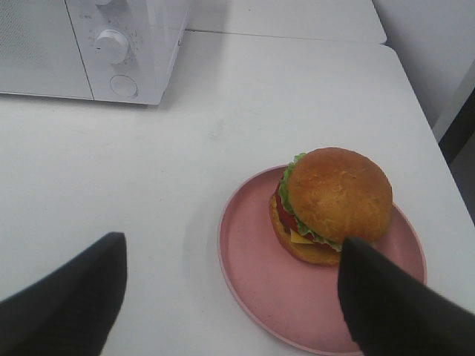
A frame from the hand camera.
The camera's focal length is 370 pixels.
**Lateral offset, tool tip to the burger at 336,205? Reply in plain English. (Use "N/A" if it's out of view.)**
My estimate is 8.9 cm to the right.

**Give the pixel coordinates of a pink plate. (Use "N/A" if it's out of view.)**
260,290

